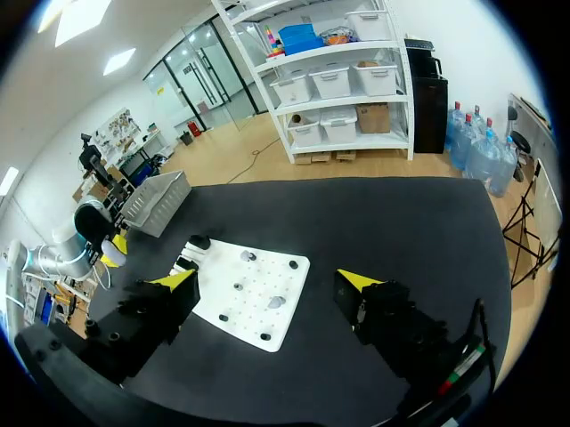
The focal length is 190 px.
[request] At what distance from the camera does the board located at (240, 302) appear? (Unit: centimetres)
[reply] 27.6 centimetres
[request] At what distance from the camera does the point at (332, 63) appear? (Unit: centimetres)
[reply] 125.0 centimetres
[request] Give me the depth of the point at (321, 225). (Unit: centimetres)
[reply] 32.6 centimetres
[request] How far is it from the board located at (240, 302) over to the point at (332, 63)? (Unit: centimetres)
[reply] 183.0 centimetres
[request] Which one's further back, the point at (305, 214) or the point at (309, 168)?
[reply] the point at (309, 168)
